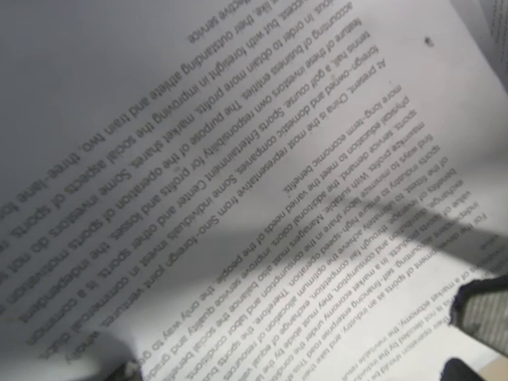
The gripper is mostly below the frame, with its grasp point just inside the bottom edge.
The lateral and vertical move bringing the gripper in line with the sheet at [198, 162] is 2.8 cm left and 5.5 cm up.
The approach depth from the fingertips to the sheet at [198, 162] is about 3.2 cm.
